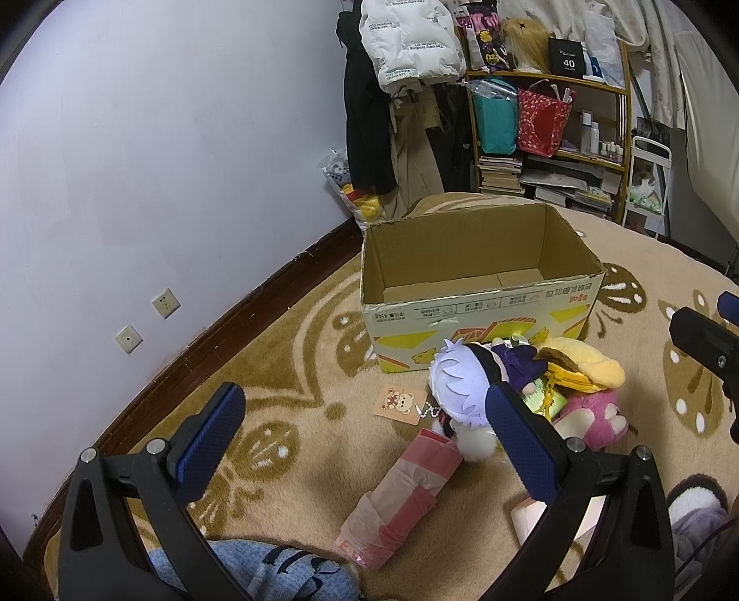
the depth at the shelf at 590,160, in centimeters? 74.7 cm.
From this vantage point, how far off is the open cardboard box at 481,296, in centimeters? 22.4 cm.
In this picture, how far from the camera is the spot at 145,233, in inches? 29.0 in.
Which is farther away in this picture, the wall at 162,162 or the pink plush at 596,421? The wall.
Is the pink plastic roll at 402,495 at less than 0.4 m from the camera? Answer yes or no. Yes.
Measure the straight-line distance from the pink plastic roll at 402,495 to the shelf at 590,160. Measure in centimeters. 123.8 cm.
